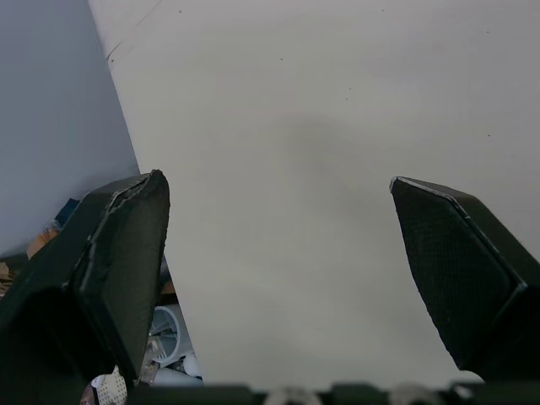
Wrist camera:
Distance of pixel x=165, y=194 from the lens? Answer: Depth: 0.095 m.
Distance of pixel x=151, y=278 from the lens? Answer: Depth: 0.077 m.
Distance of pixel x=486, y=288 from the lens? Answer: Depth: 0.062 m.
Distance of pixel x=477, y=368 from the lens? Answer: Depth: 0.066 m.
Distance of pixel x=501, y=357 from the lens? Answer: Depth: 0.061 m.
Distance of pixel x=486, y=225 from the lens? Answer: Depth: 0.066 m.
